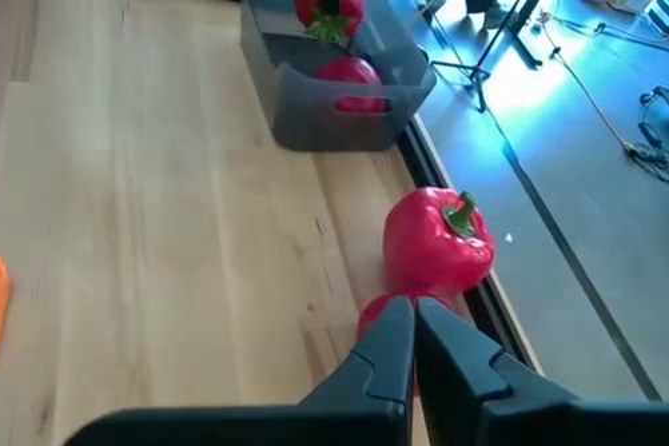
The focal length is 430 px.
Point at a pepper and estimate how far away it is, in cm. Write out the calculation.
Pixel: (438, 241)
Edges: (383, 235), (493, 249)
Size in pixels = sqrt((493 - 383)**2 + (249 - 235)**2) = 111 px
True size ~ 7.7 cm
Depth = focal length * true size / size in pixels = 430 * 7.7 / 111 = 29.8 cm
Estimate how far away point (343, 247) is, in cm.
34.5
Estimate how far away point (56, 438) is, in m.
0.21
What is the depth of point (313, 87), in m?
0.33
